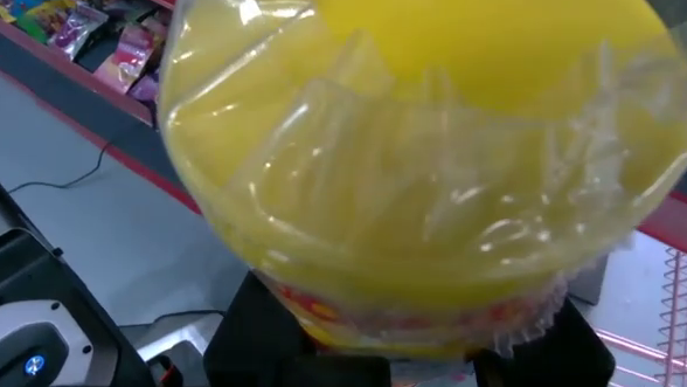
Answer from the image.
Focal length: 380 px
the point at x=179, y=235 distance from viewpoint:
123.9 cm.
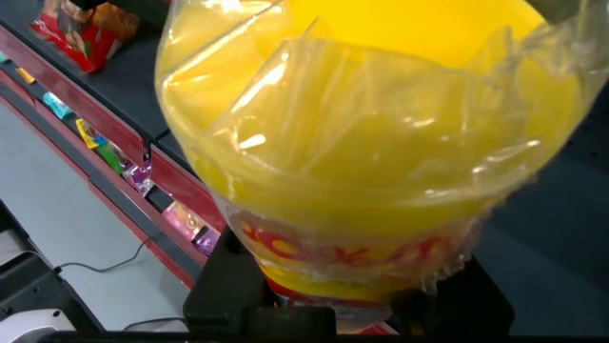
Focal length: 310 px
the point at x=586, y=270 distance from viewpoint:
27.5 cm.
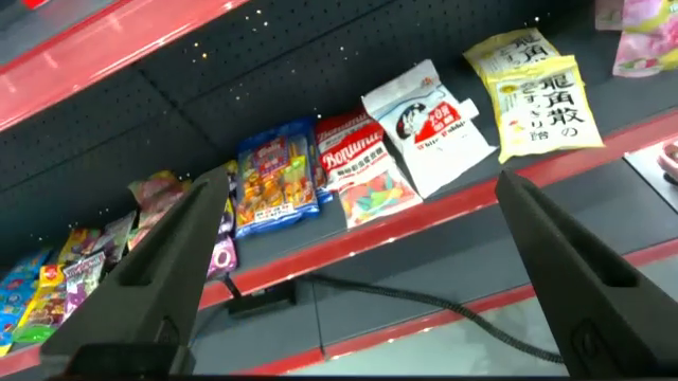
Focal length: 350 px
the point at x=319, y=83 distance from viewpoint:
67.3 cm.
